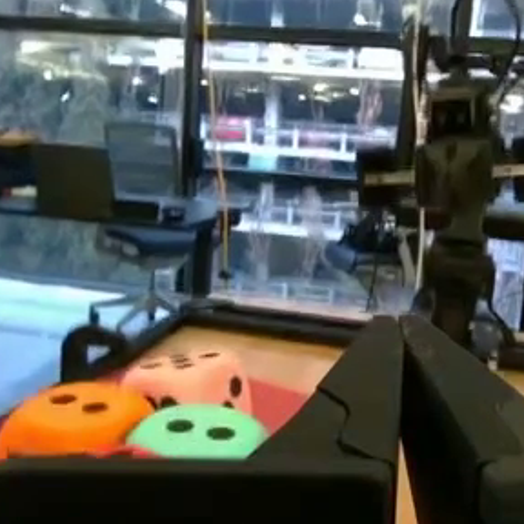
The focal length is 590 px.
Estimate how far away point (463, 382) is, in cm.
7.7
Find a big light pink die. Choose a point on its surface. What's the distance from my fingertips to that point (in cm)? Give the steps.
Where the fingertips would meet: at (389, 342), depth ≈ 11.0 cm
Big light pink die: at (190, 377), depth ≈ 39.9 cm
Forward = object depth − fingertip depth = 39.9 − 11.0 = 28.9 cm
Right of the fingertips ≈ -10.8 cm
Down from the fingertips ≈ 7.4 cm
Straight-line distance = √(forward² + right² + down²) = √(28.9² + (-10.8)² + 7.4²) = 31.7 cm
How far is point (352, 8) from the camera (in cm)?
258.5
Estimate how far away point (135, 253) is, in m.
2.46
